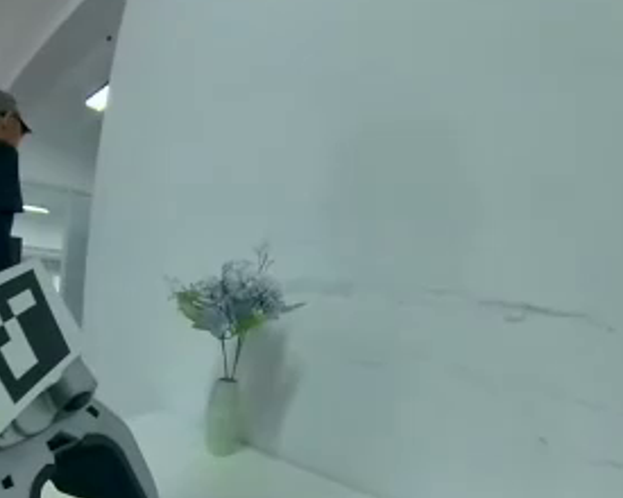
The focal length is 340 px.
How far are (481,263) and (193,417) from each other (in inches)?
21.81

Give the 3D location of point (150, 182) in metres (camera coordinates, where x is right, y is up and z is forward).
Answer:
(-0.364, 0.173, 0.770)

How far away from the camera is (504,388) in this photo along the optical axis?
391 mm

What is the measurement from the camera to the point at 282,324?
1.775ft

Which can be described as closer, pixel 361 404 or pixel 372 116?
pixel 361 404

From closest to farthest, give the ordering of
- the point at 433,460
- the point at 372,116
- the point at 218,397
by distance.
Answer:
the point at 433,460
the point at 218,397
the point at 372,116

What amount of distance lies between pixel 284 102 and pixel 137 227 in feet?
1.435

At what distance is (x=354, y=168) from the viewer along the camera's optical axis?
54.4 cm

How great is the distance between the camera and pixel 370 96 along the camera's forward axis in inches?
21.88

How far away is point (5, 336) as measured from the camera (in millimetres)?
105

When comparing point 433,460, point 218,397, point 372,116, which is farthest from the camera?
point 372,116

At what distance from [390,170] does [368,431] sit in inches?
14.40

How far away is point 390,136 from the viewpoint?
0.529 metres

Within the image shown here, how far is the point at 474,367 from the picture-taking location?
412 mm

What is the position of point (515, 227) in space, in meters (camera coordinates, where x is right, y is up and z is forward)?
(0.252, 0.037, 0.432)

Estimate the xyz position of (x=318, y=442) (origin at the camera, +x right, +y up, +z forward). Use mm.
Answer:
(23, -285, 467)

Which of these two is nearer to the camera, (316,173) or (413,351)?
(413,351)

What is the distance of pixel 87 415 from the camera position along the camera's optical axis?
16.2 centimetres

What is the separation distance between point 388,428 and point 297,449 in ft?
0.492

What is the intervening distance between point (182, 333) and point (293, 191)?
34.8cm

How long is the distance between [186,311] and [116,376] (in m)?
0.480

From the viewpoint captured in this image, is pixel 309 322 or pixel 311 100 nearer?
pixel 309 322

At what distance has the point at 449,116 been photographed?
0.497 metres
